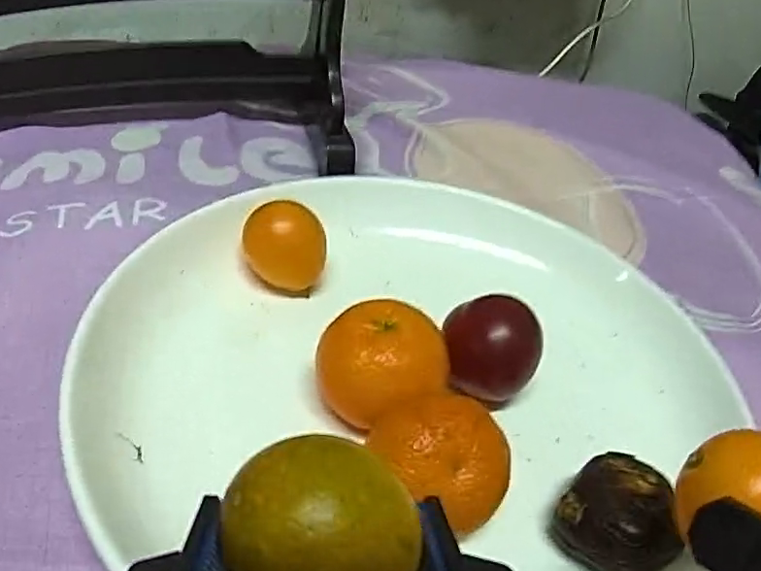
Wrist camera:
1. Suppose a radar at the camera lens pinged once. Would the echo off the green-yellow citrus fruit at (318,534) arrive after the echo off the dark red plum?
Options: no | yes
no
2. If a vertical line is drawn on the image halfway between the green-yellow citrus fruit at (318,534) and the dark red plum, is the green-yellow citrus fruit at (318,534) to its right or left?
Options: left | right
left
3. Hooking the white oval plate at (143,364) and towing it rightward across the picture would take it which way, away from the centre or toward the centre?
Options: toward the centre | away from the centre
toward the centre
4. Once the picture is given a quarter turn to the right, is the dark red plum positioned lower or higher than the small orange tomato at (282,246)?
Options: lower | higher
lower
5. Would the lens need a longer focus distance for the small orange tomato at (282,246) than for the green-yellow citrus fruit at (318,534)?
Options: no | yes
yes
